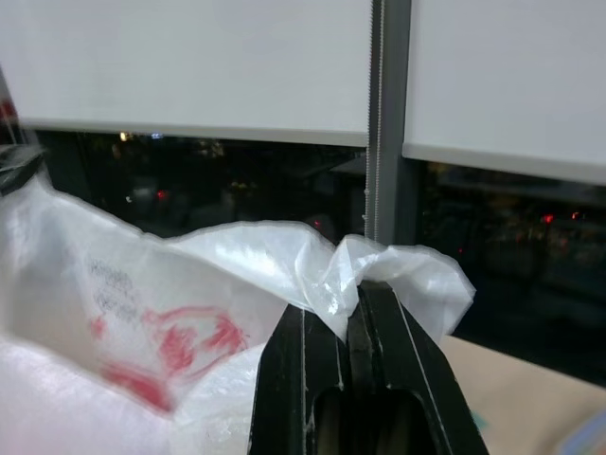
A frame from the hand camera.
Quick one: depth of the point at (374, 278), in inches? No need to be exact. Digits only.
3

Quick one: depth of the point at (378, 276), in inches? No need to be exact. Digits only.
3

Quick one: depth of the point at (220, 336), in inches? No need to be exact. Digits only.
5

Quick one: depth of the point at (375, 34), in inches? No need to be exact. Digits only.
23

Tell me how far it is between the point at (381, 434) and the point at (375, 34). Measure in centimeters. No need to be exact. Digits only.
64

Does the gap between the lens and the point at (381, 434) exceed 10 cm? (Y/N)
N

